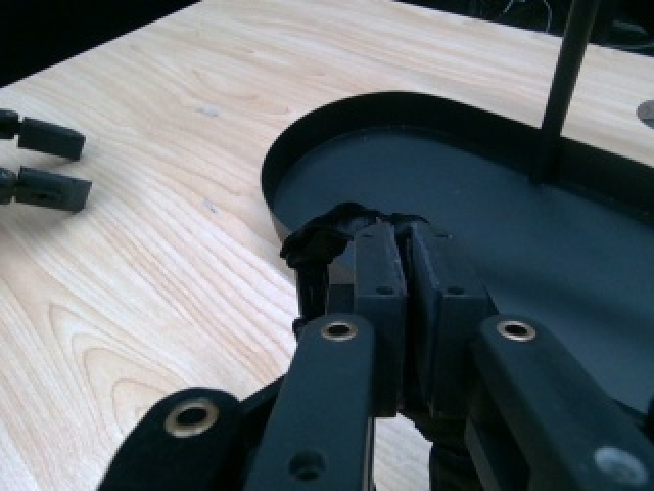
Between the black tray at (272, 168) and the point at (385, 350), the one closer to the camera is the point at (385, 350).
Between the point at (162, 21) and the point at (483, 346), the one closer to the camera is the point at (483, 346).
Between the point at (603, 86) and the point at (244, 248), the one closer to the camera is the point at (244, 248).
Between the point at (258, 264) and the point at (375, 95), the one closer to the camera is the point at (258, 264).
Measured in 3D, the distance from the point at (244, 248) to the black tray at (272, 168) is 5.8 cm.
